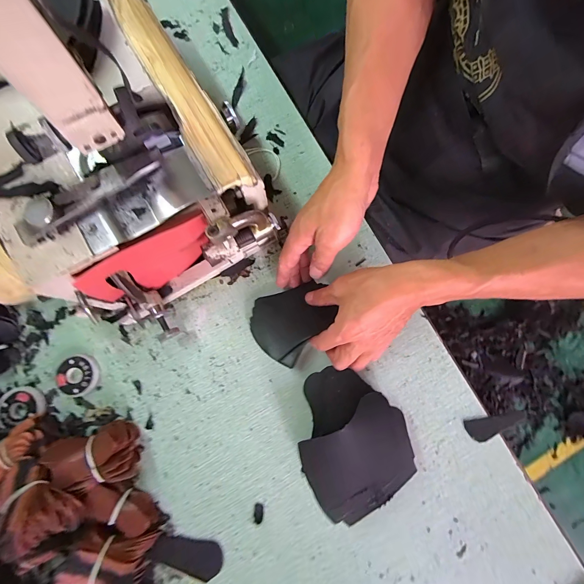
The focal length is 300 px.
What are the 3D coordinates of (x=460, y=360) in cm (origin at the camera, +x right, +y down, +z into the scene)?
(59.7, 24.5, 107.5)

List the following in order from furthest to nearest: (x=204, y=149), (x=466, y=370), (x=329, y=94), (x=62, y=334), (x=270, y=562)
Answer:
(x=466, y=370), (x=329, y=94), (x=62, y=334), (x=270, y=562), (x=204, y=149)

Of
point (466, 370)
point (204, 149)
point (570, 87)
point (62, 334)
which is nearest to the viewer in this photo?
point (570, 87)

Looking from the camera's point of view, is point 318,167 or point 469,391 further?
point 318,167

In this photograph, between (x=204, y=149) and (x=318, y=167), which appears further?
(x=318, y=167)

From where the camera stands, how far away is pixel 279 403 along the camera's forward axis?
1.212 ft

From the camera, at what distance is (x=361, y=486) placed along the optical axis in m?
0.312

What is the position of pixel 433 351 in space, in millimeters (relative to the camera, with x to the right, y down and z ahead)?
(177, 74, 379)

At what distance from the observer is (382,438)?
1.038 feet

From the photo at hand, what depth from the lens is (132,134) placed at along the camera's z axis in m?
0.241

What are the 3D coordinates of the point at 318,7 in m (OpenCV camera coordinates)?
(0.116, -1.262, 1.342)

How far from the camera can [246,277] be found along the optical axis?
1.303ft

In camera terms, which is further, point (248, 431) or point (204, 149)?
point (248, 431)

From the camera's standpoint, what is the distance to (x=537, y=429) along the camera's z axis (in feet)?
3.451

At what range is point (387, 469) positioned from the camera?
0.315m

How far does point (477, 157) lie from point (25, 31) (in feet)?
1.197

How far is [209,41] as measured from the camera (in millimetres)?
459

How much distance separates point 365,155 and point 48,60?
21.9 cm

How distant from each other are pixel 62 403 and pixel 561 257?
53.8 centimetres

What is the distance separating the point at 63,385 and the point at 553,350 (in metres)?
1.431

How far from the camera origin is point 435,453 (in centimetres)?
35.9

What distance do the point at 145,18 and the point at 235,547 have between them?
0.561 m

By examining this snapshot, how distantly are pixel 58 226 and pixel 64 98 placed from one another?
109 mm
